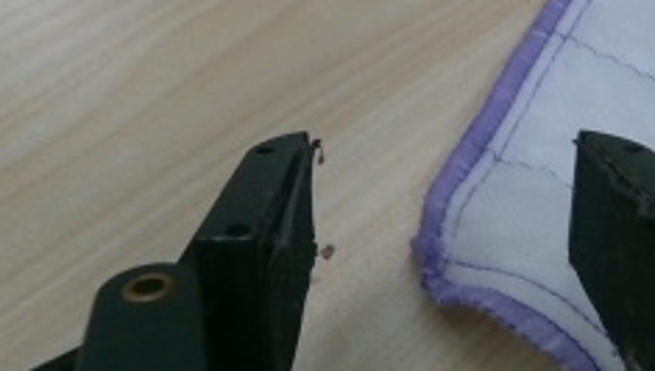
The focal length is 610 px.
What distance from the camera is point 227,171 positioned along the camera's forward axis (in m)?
0.16

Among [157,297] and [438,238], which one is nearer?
[157,297]

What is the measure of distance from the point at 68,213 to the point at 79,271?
0.053 ft

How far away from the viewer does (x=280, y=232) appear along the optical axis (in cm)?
8.1

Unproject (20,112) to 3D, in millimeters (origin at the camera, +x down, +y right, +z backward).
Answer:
(-20, -81, -170)

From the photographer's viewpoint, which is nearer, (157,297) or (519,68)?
(157,297)

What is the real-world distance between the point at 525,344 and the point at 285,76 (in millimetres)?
92

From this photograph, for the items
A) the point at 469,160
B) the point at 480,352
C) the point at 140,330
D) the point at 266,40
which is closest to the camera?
the point at 140,330

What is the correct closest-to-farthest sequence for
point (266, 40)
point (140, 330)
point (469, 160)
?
point (140, 330)
point (469, 160)
point (266, 40)

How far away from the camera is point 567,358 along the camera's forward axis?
0.13 meters

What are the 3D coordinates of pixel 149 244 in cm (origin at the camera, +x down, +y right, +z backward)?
(1.3, -4.1, -14.9)

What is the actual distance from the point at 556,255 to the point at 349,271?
0.05 metres

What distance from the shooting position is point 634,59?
0.16 meters

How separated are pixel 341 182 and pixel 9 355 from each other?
3.17 inches

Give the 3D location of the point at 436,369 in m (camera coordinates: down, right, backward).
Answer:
(0.039, 0.023, -0.129)

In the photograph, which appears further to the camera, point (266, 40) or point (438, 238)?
point (266, 40)

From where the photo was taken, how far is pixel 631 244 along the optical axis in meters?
0.08

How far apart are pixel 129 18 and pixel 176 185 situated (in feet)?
0.20

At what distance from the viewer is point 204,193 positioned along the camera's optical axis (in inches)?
6.05

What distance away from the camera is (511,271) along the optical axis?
0.446 feet

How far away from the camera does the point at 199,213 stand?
15.1 centimetres

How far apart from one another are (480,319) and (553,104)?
61 mm

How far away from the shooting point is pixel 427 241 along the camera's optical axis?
0.464 ft
